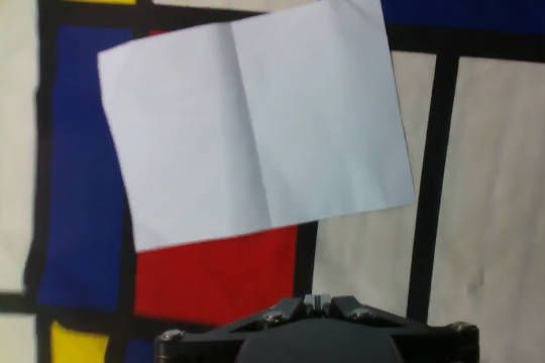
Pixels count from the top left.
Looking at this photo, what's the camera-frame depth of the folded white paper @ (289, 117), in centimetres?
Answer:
41.7
